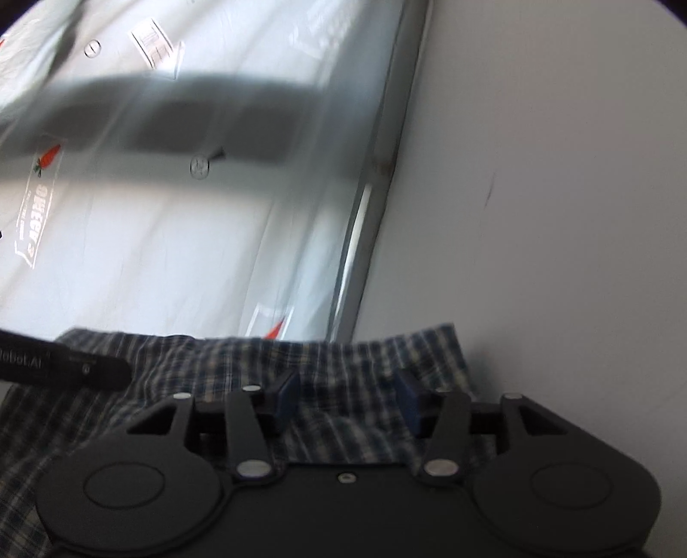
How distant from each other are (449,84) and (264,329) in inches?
14.54

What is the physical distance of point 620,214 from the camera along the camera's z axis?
0.296 ft

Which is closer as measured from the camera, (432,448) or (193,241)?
(432,448)

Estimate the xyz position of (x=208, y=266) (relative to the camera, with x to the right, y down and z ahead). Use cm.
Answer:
(-18.3, -4.3, 38.8)

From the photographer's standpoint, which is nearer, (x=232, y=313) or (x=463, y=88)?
(x=463, y=88)

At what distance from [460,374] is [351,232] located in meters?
0.288

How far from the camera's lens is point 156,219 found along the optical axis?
356mm

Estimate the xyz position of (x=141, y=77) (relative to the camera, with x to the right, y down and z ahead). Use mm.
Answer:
(-279, -298, 283)

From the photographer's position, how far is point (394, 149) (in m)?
0.369

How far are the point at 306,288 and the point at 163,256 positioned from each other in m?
0.201

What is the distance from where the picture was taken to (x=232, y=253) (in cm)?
38.6

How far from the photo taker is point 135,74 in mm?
279

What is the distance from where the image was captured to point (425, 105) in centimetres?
29.7

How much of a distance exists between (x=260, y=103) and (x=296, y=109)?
0.046 m

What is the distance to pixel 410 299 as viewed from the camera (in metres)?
0.283

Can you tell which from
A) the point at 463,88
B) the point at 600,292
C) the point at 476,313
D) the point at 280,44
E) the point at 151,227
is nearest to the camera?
the point at 600,292

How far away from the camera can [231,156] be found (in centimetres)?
34.5
